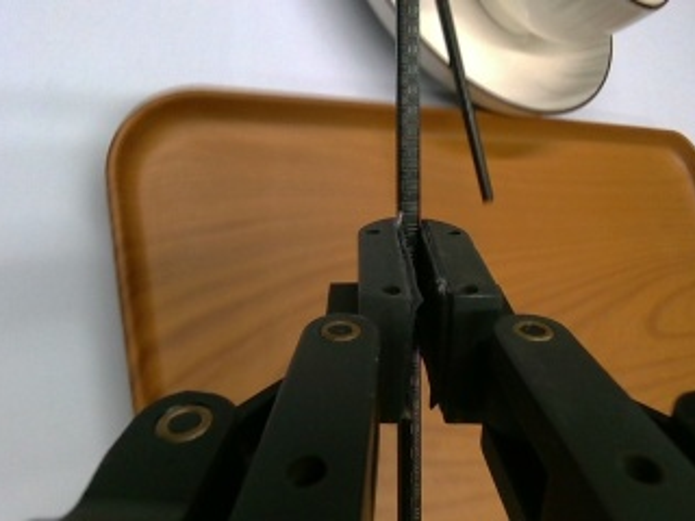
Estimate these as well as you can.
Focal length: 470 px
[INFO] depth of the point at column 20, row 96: 149 millimeters
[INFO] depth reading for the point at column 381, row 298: 77 millimeters
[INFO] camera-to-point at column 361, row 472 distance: 49 millimeters
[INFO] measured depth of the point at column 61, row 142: 151 millimeters
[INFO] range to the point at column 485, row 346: 77 millimeters
